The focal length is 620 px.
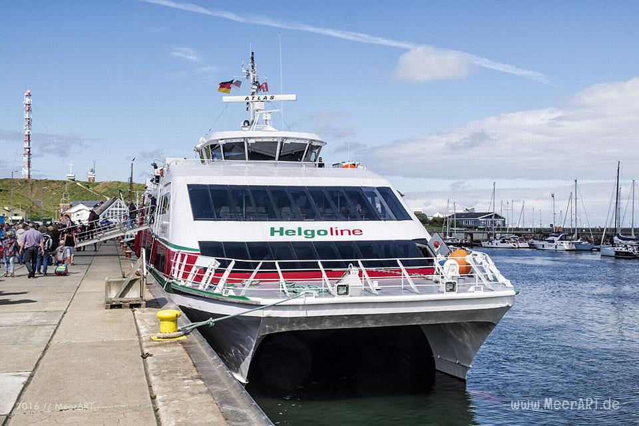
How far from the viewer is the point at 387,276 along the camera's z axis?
12555 mm

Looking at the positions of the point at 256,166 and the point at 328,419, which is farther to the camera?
the point at 256,166

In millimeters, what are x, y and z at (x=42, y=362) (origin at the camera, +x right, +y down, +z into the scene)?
(-3845, 2073, 8594)

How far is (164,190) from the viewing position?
16953 millimetres

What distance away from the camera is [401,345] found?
1423 centimetres

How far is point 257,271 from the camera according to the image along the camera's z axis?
424 inches

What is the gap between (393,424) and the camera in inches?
442

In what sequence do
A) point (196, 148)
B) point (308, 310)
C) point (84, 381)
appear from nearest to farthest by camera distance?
1. point (84, 381)
2. point (308, 310)
3. point (196, 148)

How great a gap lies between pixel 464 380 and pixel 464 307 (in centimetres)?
286

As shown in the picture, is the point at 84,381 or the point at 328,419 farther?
the point at 328,419

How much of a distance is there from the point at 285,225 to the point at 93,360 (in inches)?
218

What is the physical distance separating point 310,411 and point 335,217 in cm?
426

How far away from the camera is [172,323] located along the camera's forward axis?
394 inches

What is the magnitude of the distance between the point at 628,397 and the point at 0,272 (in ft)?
62.9

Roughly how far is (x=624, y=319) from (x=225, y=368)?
23.0 metres

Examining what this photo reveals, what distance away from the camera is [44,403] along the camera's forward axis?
682 cm

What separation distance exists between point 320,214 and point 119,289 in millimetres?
4579

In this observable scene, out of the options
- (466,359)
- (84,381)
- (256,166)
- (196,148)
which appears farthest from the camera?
(196,148)

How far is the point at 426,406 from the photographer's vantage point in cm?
1214

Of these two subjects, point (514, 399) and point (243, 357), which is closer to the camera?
point (243, 357)

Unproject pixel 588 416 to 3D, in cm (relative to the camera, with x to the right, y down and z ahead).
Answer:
(554, 419, 1276)

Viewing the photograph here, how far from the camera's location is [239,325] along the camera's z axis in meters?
10.6

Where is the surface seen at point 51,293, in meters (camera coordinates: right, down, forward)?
(-6.78, 2.03, 15.68)
